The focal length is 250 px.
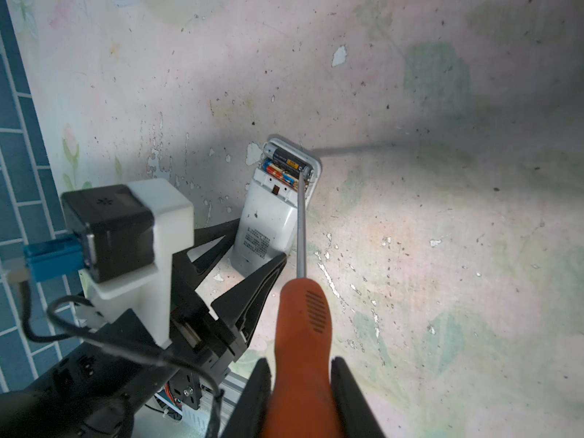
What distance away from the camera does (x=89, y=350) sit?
151 millimetres

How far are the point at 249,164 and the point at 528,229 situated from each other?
0.680ft

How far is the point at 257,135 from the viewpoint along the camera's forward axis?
0.737 feet

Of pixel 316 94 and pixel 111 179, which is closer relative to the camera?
pixel 316 94

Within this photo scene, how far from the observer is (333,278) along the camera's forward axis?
21.2cm

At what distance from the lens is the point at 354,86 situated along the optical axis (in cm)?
17.5

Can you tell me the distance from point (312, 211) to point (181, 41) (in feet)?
0.669

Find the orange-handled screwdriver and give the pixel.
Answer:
(303,315)

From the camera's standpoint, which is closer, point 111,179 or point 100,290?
point 100,290

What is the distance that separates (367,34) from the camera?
0.166 meters

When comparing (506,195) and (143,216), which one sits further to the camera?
(506,195)

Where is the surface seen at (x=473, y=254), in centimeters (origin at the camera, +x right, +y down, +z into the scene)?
(11.7, 2.1, 15.6)

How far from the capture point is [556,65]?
0.125 m

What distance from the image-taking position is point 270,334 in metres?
0.263

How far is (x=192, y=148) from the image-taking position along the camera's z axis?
0.271 metres

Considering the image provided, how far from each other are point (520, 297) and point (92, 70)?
501 millimetres

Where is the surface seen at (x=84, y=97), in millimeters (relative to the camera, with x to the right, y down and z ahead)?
(-291, -159, 362)

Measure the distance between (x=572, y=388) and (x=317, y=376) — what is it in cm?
19.1
